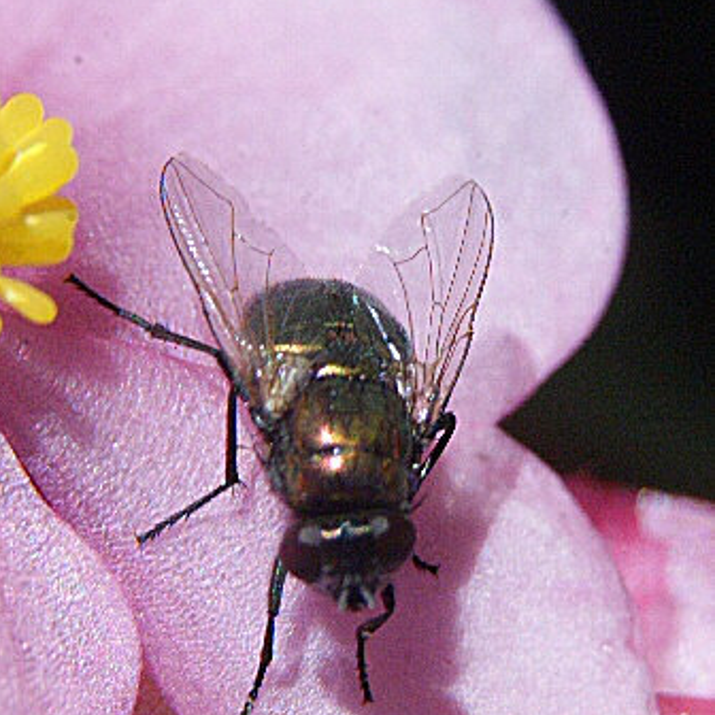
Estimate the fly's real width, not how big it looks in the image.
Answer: In reality, the fly is 0.9 cm wide.
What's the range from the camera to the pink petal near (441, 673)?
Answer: The pink petal near (441, 673) appears at a camera distance of 6.0 cm.
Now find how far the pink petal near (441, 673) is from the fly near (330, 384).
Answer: The fly near (330, 384) and the pink petal near (441, 673) are 0.7 cm apart.
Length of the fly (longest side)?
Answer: The longest measurement of the fly is around 1.3 cm.
